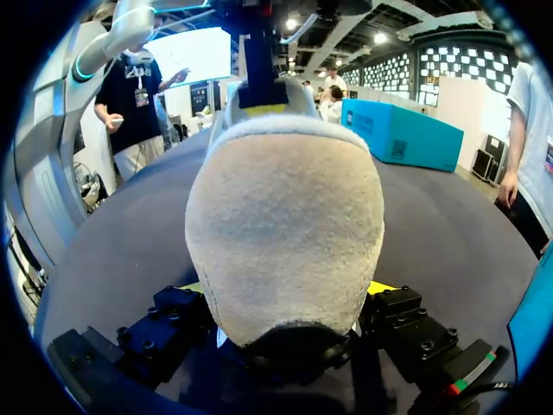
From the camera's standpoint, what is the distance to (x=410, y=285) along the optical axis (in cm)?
12.6

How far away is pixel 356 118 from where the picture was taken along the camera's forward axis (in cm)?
48.7

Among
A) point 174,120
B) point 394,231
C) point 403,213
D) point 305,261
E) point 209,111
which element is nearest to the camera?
point 305,261

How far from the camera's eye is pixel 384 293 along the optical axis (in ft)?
0.231

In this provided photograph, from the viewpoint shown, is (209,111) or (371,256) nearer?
(371,256)

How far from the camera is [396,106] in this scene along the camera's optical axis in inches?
11.50

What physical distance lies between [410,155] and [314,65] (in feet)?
21.013

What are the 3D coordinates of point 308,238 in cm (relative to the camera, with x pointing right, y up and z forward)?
(0.6, -0.8, 5.3)

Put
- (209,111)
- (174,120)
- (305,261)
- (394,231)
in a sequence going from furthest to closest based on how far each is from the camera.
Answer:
(209,111) → (174,120) → (394,231) → (305,261)

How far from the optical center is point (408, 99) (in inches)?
160.38

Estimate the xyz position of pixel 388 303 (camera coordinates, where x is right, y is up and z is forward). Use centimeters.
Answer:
(4.2, -3.9, 6.2)

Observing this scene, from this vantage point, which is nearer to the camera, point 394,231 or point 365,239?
point 365,239

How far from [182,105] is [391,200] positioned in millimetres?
4869

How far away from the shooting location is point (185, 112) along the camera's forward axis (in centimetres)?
349.8

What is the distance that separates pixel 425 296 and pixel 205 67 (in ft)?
6.819

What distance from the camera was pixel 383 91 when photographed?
4550 mm

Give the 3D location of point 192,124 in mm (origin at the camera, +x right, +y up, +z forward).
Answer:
(-2357, 2144, 3628)

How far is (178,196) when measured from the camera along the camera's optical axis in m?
0.248

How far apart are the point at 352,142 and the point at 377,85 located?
274.97 inches

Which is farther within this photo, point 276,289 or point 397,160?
point 397,160

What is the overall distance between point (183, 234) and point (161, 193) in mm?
144

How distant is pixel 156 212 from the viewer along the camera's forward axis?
0.704 ft
